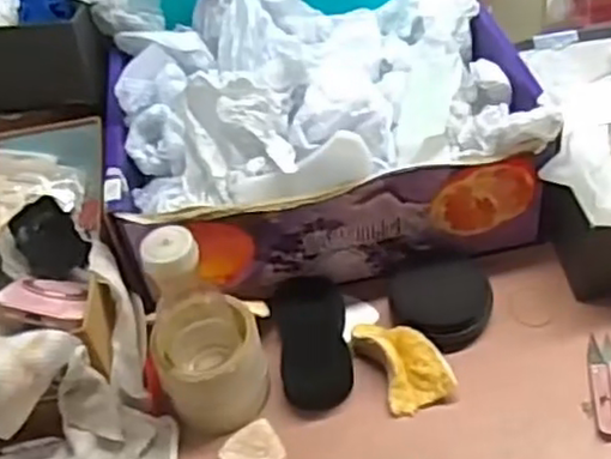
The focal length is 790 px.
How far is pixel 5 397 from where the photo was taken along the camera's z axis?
614mm

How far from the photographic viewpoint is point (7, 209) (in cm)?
83.1

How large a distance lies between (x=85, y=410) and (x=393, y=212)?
309 millimetres

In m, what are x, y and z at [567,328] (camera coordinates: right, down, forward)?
(0.236, 0.090, 0.702)

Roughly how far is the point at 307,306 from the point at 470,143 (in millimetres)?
212

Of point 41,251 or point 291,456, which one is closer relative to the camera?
point 291,456

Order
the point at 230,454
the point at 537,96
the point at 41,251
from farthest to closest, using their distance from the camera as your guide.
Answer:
the point at 41,251 → the point at 537,96 → the point at 230,454

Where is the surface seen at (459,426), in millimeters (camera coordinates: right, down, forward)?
(127, 162, 648)

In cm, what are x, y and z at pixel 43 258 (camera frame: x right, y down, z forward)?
(-25.7, 2.8, 79.5)

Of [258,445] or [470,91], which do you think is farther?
[470,91]

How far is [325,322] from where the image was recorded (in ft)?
2.313

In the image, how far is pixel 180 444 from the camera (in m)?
0.668

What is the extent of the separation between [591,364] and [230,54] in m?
0.433

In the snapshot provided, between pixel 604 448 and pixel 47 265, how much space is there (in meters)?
0.540

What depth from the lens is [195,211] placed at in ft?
2.220

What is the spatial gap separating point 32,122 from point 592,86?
632mm

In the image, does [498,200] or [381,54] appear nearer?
[498,200]

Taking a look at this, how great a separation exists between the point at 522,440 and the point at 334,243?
0.771 ft

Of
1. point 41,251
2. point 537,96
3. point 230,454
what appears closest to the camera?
point 230,454

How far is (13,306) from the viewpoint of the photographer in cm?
63.4

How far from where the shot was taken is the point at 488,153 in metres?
0.692

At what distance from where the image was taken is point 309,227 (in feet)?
2.316

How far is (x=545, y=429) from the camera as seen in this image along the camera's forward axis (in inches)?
25.07
